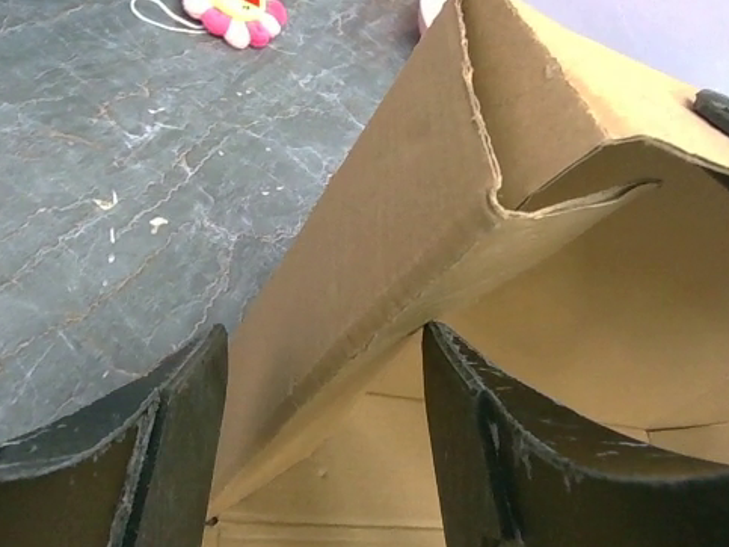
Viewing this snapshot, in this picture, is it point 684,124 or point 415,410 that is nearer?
point 684,124

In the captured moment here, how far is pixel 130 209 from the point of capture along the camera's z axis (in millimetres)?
269

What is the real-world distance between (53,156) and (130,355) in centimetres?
10.6

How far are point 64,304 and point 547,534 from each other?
0.708 feet

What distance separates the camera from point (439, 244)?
0.10 metres

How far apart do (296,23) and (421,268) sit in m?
0.37

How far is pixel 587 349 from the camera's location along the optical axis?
25.8 cm

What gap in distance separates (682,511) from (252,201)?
281 millimetres

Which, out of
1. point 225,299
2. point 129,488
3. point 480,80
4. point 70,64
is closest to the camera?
point 129,488

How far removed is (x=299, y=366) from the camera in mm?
143

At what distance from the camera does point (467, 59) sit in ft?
0.36

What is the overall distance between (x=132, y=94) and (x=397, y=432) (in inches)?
8.75

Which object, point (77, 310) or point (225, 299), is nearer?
point (77, 310)

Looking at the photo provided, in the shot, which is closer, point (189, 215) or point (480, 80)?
point (480, 80)

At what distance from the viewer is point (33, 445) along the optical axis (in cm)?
7.6

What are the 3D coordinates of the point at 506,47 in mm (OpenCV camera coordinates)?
(26, -41, 108)

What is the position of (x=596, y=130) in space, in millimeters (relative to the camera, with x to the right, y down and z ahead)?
(33, -20, 86)

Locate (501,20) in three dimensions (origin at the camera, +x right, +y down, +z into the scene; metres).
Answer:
(0.026, -0.047, 0.111)

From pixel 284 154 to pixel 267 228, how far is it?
0.06 m

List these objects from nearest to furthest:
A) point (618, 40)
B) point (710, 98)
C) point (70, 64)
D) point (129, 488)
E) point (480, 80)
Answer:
point (129, 488), point (480, 80), point (710, 98), point (70, 64), point (618, 40)

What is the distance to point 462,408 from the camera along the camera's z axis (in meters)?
0.11

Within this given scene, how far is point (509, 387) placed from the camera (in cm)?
10.5

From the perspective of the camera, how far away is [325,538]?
8.97 inches
